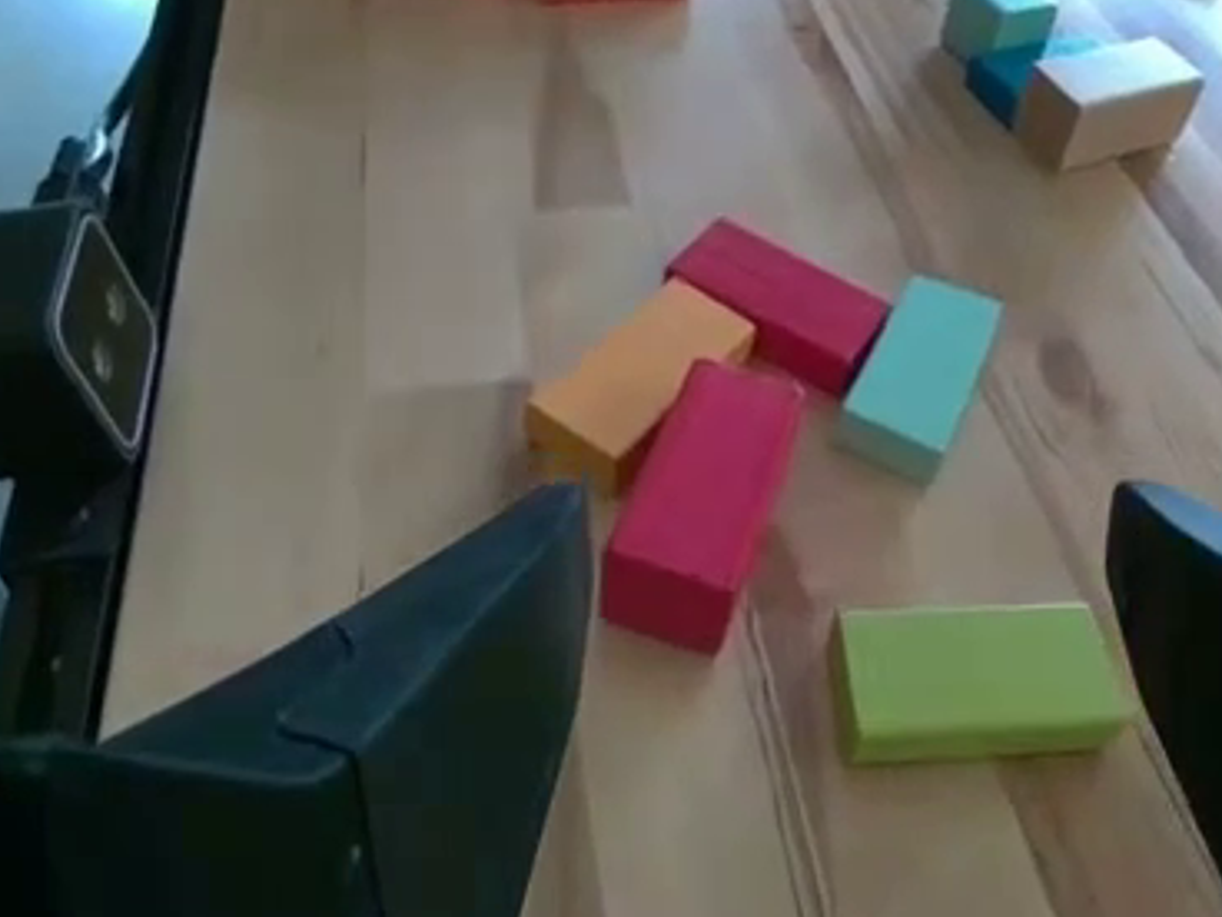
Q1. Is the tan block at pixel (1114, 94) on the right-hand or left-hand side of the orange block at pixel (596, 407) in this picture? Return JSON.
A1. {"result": "right"}

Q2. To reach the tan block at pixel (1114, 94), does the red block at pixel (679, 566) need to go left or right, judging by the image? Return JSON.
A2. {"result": "right"}

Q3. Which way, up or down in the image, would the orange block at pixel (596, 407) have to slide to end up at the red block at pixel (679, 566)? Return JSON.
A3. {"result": "down"}

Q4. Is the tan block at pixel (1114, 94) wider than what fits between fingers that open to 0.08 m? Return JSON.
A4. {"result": false}

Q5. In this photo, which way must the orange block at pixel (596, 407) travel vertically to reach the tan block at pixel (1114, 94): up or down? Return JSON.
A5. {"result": "up"}

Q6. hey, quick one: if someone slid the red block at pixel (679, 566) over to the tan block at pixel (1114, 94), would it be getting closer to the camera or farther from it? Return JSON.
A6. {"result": "farther"}

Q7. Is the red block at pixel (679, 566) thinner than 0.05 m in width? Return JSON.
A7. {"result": true}

